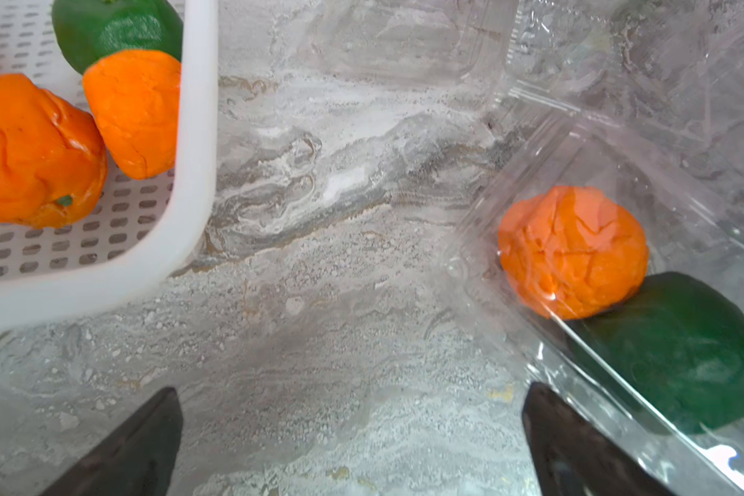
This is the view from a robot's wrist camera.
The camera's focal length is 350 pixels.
To lose sight of the green fruit at pixel (111, 13) as quickly as possible by panning, which way should the camera go, right or left?
Answer: right
If the large orange at pixel (11, 149) were shoved to the right across the picture, would it head toward the middle or the edge?
Answer: the middle
Would a small move of the gripper to the camera's right take it farther from the large orange at pixel (11, 149)?
Answer: yes
